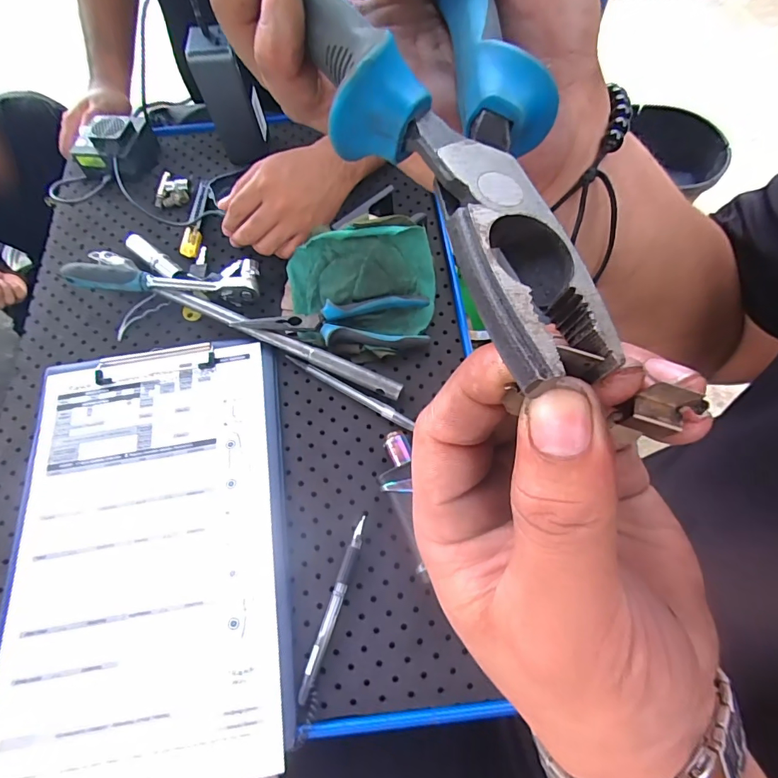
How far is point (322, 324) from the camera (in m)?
0.431
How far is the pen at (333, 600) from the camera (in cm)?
35.2
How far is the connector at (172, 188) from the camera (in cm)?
53.9
